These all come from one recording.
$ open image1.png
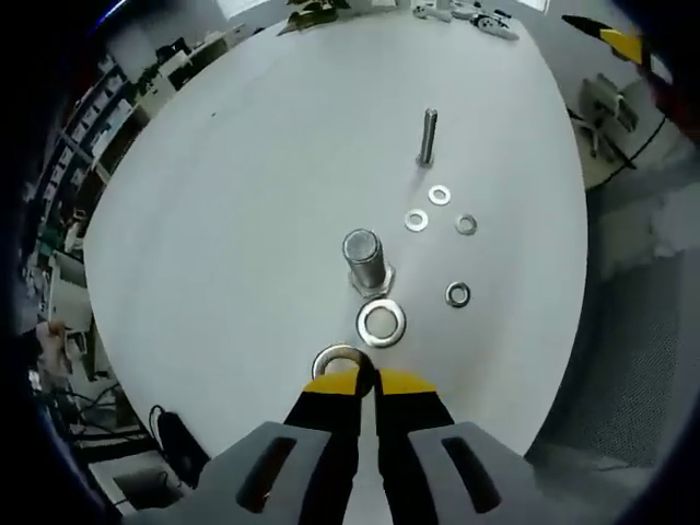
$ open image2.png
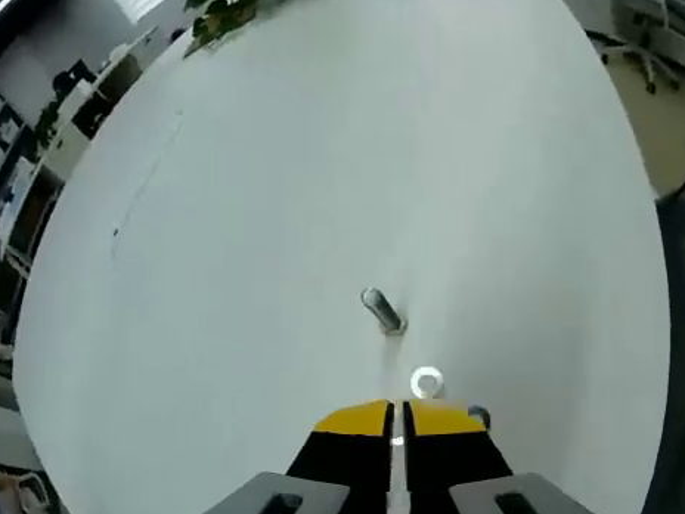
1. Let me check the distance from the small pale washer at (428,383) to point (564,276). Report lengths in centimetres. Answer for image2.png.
Somewhere around 11.1 cm.
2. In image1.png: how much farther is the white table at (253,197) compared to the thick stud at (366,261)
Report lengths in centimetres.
Depth difference is 10.2 cm.
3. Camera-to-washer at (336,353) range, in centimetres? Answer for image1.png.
Its depth is about 12.5 cm.
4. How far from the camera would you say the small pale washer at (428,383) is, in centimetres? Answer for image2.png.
16.7 cm from the camera.
